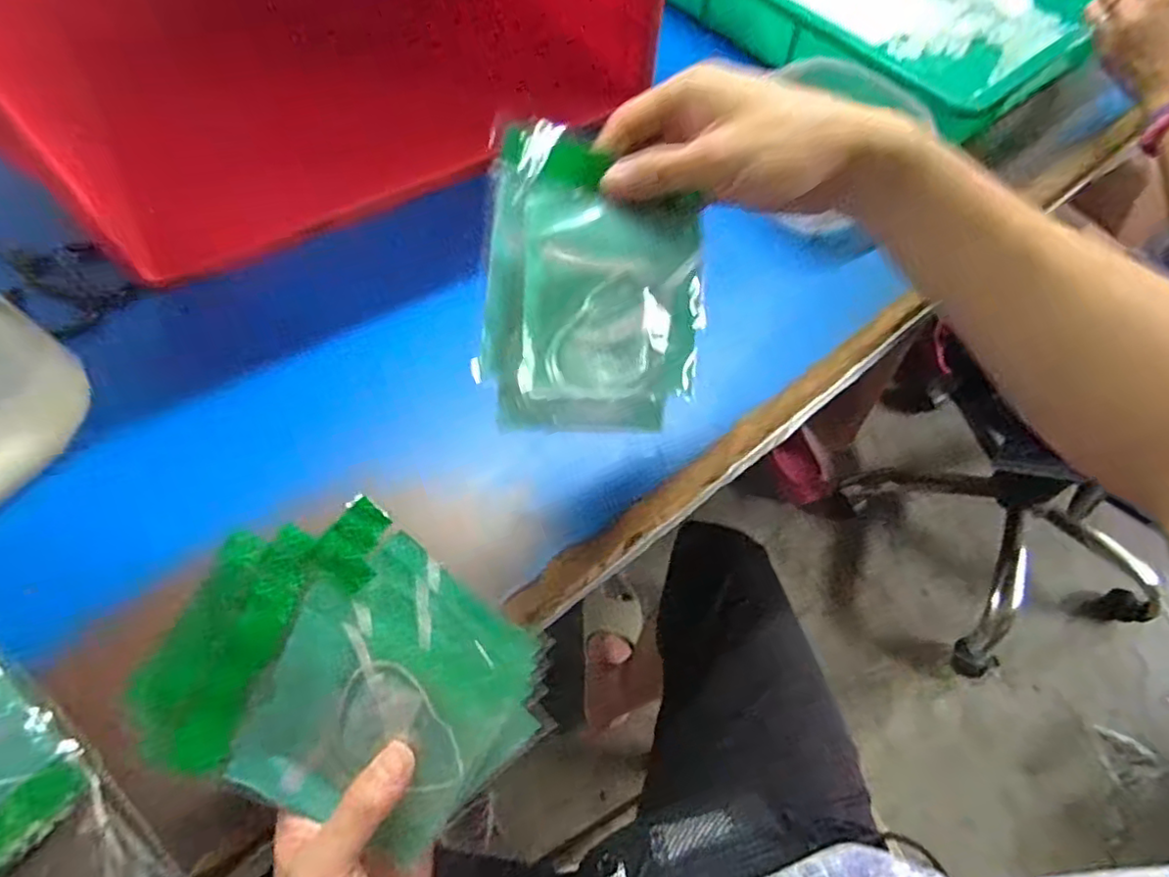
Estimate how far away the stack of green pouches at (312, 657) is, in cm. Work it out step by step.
Edges: (215, 553), (490, 781)
Actual size: about 18.0 cm
Apparent size = sqrt((490 - 215)^2 + (781 - 553)^2) = 357 px
Focal length: about 610 px
Depth = focal length * actual size / apparent size = 610 * 18.0 / 357 = 30.8 cm
